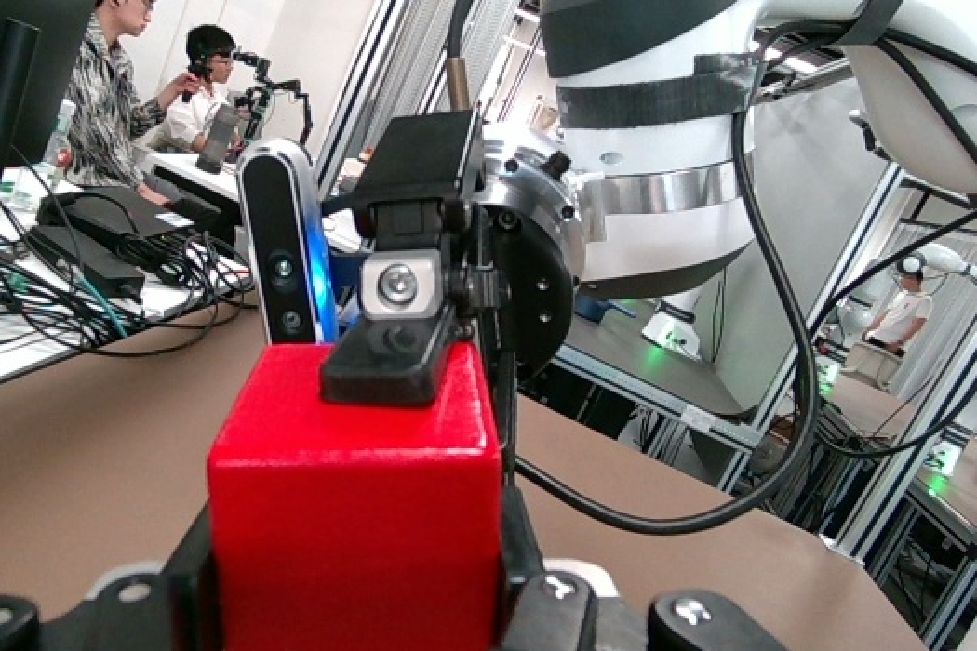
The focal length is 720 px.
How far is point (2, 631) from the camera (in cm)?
10.4
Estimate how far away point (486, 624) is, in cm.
12.6
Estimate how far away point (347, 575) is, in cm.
12.4
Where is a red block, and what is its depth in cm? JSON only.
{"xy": [356, 512], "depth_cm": 12.1}
